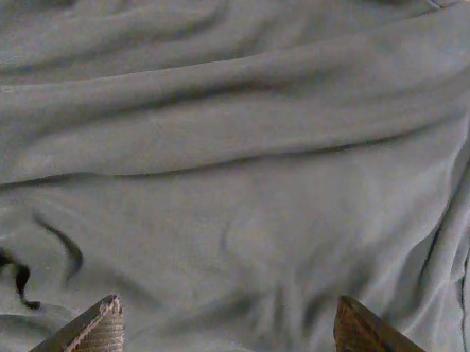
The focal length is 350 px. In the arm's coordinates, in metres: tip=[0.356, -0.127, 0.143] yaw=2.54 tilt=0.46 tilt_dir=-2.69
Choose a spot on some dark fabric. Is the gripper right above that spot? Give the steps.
Dark fabric: pixel (229, 160)
Where the gripper would land: (179, 225)
Error right in the image ≈ 0.036 m
Error up in the image ≈ 0.047 m
Image right, in the arm's axes = (cos(yaw), sin(yaw)) = (cos(2.54), sin(2.54)) = (-0.824, 0.566)
Image up, in the arm's axes = (-sin(yaw), cos(yaw)) = (-0.566, -0.824)
Move = error right × image right + error up × image up = 0.036 × (-0.824, 0.566) + 0.047 × (-0.566, -0.824) = (-0.056, -0.018) m
Goal = tip + move = (0.356, -0.127) + (-0.056, -0.018) = (0.300, -0.145) m
Distance to move = √((-0.056)² + (-0.018)²) = 0.059 m
Lined up (within 0.02 m)? 0.059 ≥ 0.02, so no
